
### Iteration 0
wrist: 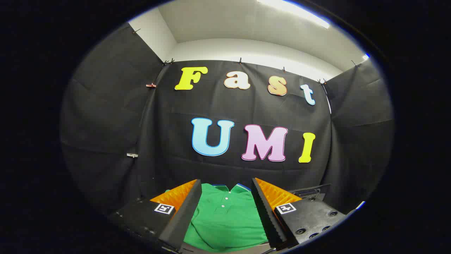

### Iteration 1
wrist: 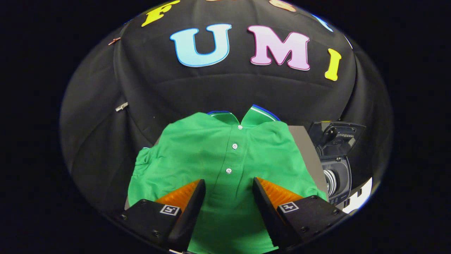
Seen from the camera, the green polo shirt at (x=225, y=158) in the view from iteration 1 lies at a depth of 0.17 m.
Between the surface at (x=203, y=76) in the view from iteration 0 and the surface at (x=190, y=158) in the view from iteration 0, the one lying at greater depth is the surface at (x=203, y=76) in the view from iteration 0.
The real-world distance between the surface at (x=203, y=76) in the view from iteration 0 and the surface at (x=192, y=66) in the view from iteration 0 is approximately 0.25 m.
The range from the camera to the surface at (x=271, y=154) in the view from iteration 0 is 0.89 m.
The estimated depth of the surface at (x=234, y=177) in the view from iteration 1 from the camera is 0.15 m.
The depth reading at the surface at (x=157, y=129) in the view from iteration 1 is 0.96 m.
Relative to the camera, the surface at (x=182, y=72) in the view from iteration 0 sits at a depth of 1.04 m.
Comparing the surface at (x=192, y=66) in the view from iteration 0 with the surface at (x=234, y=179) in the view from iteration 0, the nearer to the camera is the surface at (x=234, y=179) in the view from iteration 0.
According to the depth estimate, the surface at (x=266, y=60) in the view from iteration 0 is 1.08 m from the camera.
